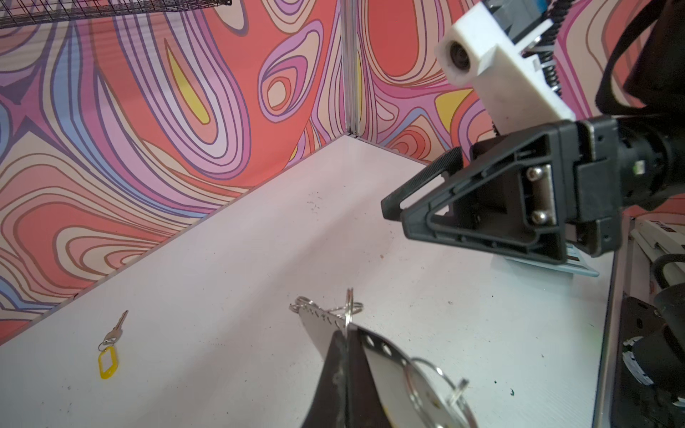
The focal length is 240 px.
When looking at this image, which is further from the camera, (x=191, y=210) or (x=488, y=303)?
(x=191, y=210)

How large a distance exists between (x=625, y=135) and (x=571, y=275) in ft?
1.24

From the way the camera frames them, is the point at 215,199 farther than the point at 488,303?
Yes

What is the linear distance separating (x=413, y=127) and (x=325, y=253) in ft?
1.54

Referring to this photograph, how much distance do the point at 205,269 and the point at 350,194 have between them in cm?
35.0

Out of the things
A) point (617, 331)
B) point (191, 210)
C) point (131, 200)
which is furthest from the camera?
point (191, 210)

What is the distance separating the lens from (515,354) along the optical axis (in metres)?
0.34

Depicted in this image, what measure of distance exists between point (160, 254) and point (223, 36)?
449 mm

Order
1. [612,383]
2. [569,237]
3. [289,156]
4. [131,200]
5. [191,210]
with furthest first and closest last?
[289,156] → [191,210] → [131,200] → [612,383] → [569,237]

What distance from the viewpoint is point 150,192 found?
0.51 metres

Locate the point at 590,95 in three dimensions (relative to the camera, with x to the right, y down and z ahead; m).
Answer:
(0.455, -0.199, 0.443)

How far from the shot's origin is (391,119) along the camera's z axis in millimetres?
769

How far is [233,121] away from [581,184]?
0.63 meters

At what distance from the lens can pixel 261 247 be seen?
50.2 centimetres

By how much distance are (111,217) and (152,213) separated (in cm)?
6.5

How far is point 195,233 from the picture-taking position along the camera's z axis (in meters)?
0.55

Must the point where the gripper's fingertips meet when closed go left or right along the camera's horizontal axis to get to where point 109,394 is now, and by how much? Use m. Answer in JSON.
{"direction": "left", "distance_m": 0.327}

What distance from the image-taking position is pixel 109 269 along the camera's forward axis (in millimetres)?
499

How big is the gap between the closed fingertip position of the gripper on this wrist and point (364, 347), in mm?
15

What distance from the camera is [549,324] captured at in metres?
0.36

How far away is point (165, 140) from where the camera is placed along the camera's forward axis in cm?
49.3

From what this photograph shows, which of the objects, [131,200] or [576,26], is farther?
[131,200]

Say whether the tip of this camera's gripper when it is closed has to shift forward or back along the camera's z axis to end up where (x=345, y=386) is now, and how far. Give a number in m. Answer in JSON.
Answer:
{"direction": "back", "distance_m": 0.027}

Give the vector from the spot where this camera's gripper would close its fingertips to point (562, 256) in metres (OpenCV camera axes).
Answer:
(0.111, -0.029, 0.028)

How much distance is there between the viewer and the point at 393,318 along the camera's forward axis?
38.1 centimetres

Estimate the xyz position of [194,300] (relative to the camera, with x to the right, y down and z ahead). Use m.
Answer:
(-0.268, 0.151, 0.426)

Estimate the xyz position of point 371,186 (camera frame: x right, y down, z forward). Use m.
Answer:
(0.070, -0.057, 0.621)
